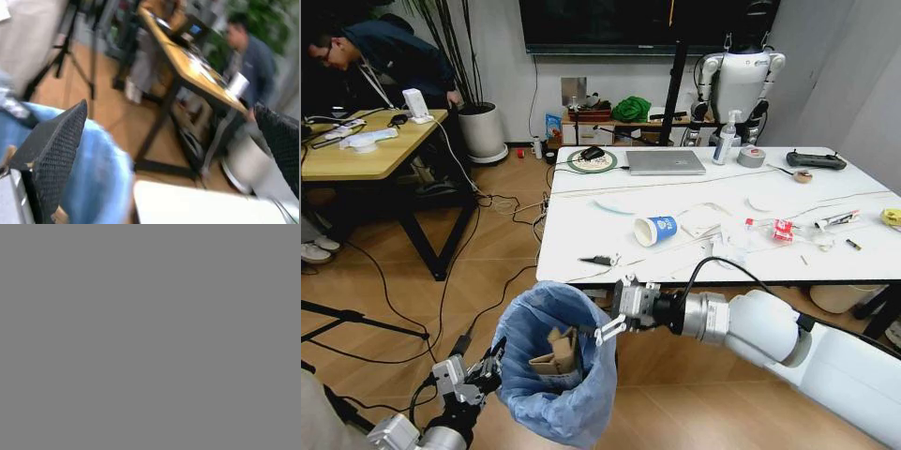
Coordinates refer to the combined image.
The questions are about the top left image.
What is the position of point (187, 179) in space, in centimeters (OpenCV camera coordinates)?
(37.9, 50.0, 191.4)

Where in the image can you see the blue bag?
(101,182)

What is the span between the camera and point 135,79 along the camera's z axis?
2.11m

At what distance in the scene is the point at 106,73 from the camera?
230.6 centimetres

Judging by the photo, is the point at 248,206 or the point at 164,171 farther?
the point at 164,171

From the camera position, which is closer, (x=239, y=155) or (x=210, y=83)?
(x=210, y=83)

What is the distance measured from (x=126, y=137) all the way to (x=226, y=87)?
37.47 inches

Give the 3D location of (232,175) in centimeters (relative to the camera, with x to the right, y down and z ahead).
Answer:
(98.4, 56.0, 229.4)

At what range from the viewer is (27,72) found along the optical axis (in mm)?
698

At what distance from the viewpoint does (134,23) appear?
1981 mm

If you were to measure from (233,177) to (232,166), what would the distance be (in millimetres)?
99

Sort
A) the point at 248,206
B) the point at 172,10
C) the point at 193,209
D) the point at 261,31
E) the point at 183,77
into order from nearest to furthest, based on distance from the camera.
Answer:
the point at 193,209 < the point at 248,206 < the point at 183,77 < the point at 172,10 < the point at 261,31

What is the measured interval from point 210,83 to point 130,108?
3.084 feet

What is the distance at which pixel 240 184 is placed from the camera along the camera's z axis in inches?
91.02

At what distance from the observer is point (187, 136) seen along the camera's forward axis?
2.04 meters

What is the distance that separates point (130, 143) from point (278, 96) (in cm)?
175.2

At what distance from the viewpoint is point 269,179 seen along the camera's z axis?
232.6 centimetres

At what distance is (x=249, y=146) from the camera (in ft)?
7.09
